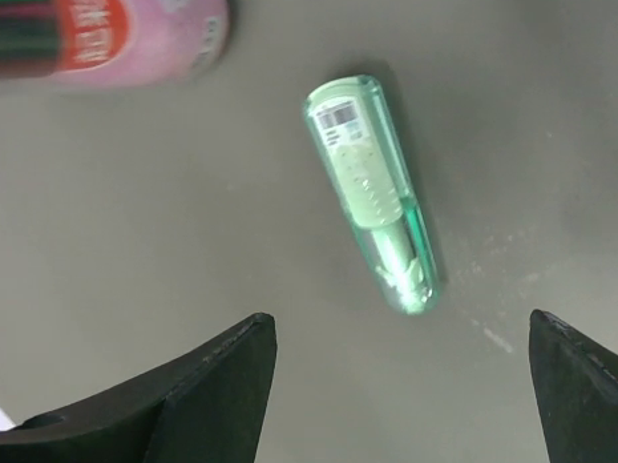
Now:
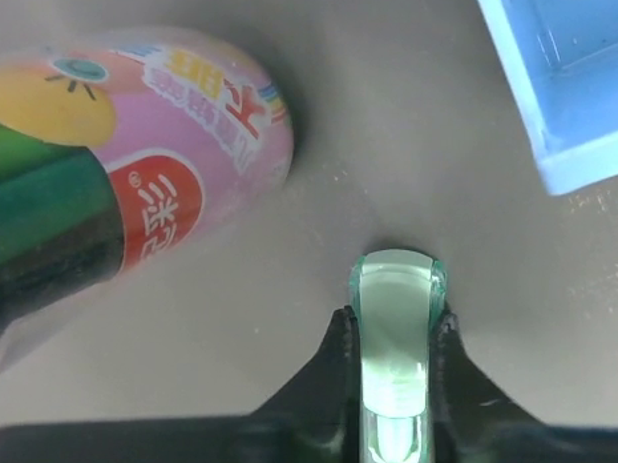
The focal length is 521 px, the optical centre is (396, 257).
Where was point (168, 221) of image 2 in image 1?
[101, 23]
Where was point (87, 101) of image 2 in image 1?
out of view
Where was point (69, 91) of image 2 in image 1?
out of view
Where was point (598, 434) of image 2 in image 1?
on the gripper
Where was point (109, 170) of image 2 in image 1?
out of view
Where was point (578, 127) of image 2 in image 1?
out of view
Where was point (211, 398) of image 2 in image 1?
[207, 257]
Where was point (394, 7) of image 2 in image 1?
out of view
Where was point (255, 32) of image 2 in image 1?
out of view
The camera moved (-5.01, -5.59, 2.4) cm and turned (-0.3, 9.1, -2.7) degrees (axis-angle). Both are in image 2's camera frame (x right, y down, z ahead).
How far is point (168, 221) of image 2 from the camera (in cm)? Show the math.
In image 1: (101, 23)
Lens distortion: small
With the camera's turn undone = (101, 23) rotated by (0.3, -9.1, 2.7) degrees = (-8, -24)
Shift in y = -24 - 221 = -245 px
Pixels from centre = -24 - 257 = -281 px
Depth = (focal length · move down - pixels from centre · move ahead) / shift = (521 · (-5.59) - (-281) · 2.4) / (-245) = (-2912.39 - (-674.4)) / (-245) = -2237.99 / (-245) = 9.1 cm
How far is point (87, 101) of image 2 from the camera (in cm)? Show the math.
In image 1: out of view, so can't triangulate
Estimated depth ≈ 7.8 cm
